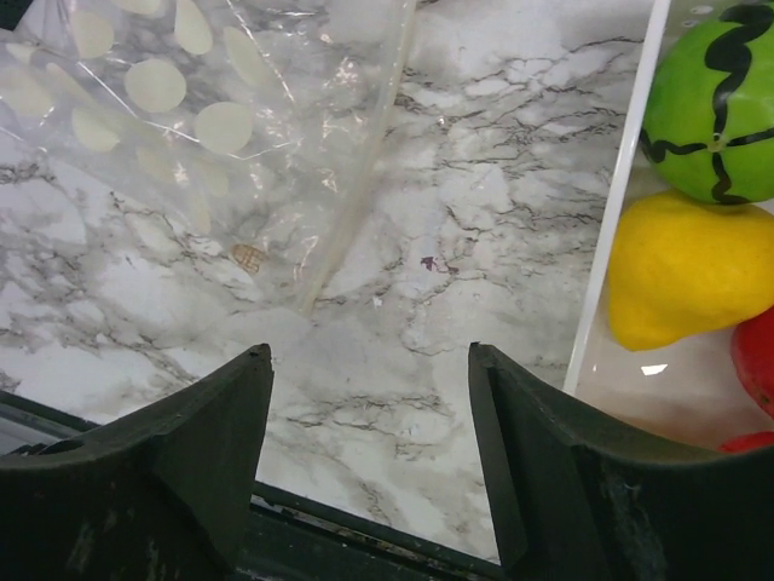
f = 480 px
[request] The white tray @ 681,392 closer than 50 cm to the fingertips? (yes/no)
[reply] Yes
